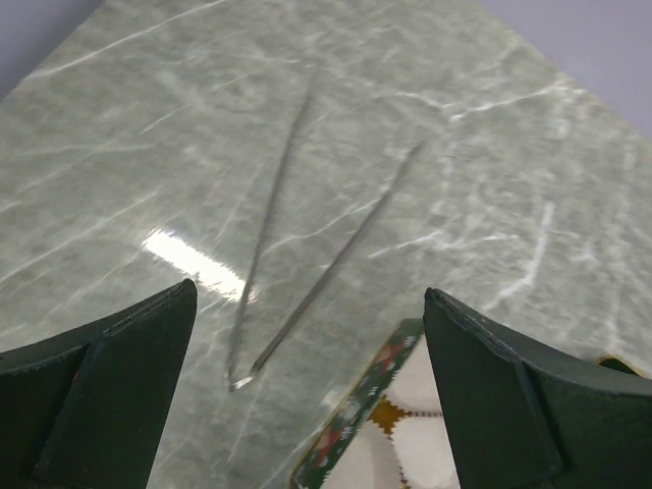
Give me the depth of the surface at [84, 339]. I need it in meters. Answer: 0.090 m
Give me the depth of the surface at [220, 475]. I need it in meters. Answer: 0.293 m
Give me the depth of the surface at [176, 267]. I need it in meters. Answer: 0.312 m
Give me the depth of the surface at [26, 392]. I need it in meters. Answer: 0.066 m
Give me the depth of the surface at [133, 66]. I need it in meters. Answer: 0.334 m
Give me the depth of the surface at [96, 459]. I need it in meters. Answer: 0.087 m
